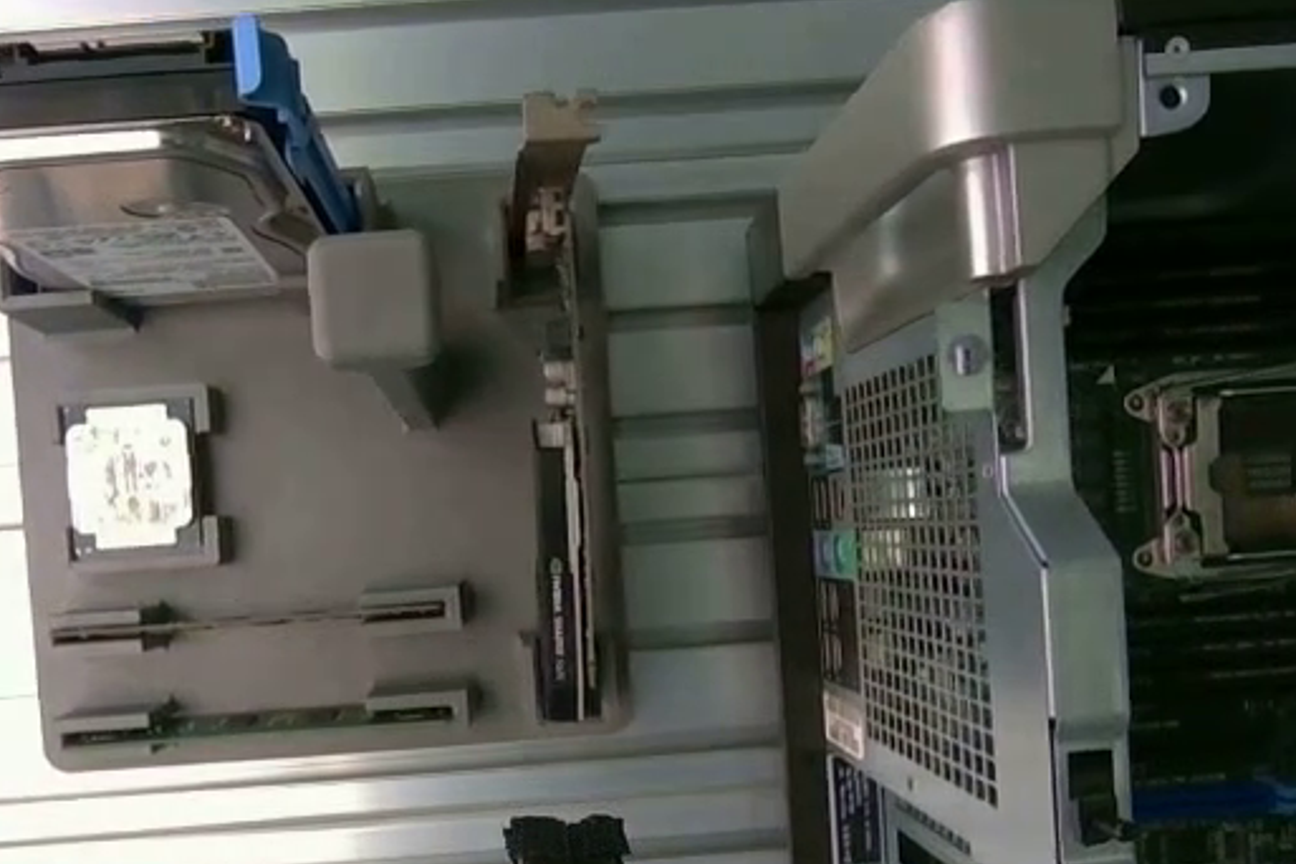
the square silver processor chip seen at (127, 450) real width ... 4cm
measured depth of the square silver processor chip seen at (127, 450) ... 35cm
